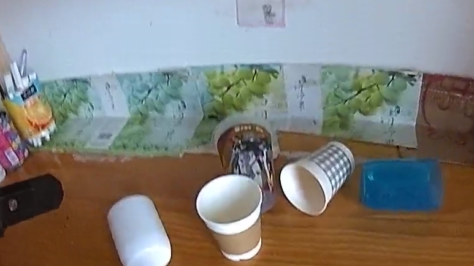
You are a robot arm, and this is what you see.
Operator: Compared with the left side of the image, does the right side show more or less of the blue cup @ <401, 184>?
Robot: more
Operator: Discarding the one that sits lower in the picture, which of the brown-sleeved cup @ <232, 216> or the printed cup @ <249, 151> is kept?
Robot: the printed cup
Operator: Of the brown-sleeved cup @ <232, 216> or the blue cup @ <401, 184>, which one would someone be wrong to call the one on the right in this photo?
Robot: the brown-sleeved cup
